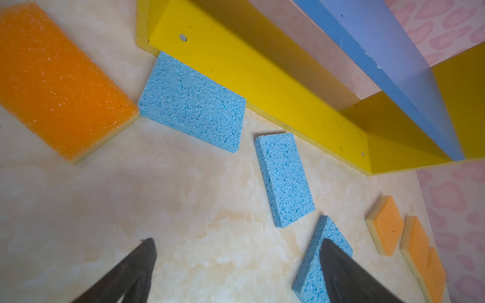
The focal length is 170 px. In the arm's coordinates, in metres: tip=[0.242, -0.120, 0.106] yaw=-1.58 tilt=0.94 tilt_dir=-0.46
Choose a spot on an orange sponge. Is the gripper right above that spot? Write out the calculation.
Orange sponge: at (59, 94)
Where the gripper would land: (184, 234)
Gap right in the image ~ -0.117 m
Gap up in the image ~ 0.105 m
Image right, in the arm's axes = (cos(yaw), sin(yaw)) = (cos(-1.58), sin(-1.58)) = (-0.009, -1.000)
Image up, in the arm's axes = (-sin(yaw), cos(yaw)) = (1.000, -0.009)
Move = gap right * image right + gap up * image up = -0.117 * (-0.009, -1.000) + 0.105 * (1.000, -0.009) = (0.106, 0.116) m
Goal = tip + move = (0.242, -0.120) + (0.106, 0.116) = (0.348, -0.004) m
Length of the move = sqrt(0.106**2 + 0.116**2) = 0.157 m
Lined up (within 0.02 m)? 0.157 >= 0.02, so no
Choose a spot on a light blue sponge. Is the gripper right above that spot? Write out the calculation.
Light blue sponge: at (309, 287)
Where the gripper would land: (184, 234)
Gap right in the image ~ 0.162 m
Gap up in the image ~ -0.066 m
Image right, in the arm's axes = (cos(yaw), sin(yaw)) = (cos(-1.58), sin(-1.58)) = (-0.009, -1.000)
Image up, in the arm's axes = (-sin(yaw), cos(yaw)) = (1.000, -0.009)
Move = gap right * image right + gap up * image up = 0.162 * (-0.009, -1.000) + (-0.066) * (1.000, -0.009) = (-0.067, -0.161) m
Goal = tip + move = (0.242, -0.120) + (-0.067, -0.161) = (0.175, -0.281) m
Length of the move = sqrt((-0.067)**2 + (-0.161)**2) = 0.174 m
Lined up (within 0.02 m)? 0.174 >= 0.02, so no
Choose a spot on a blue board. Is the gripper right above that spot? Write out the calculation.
Blue board: at (359, 23)
Where the gripper would land: (184, 234)
Gap right in the image ~ 0.116 m
Gap up in the image ~ 0.187 m
Image right, in the arm's axes = (cos(yaw), sin(yaw)) = (cos(-1.58), sin(-1.58)) = (-0.009, -1.000)
Image up, in the arm's axes = (-sin(yaw), cos(yaw)) = (1.000, -0.009)
Move = gap right * image right + gap up * image up = 0.116 * (-0.009, -1.000) + 0.187 * (1.000, -0.009) = (0.186, -0.118) m
Goal = tip + move = (0.242, -0.120) + (0.186, -0.118) = (0.428, -0.238) m
Length of the move = sqrt(0.186**2 + (-0.118)**2) = 0.220 m
Lined up (within 0.02 m)? 0.220 >= 0.02, so no
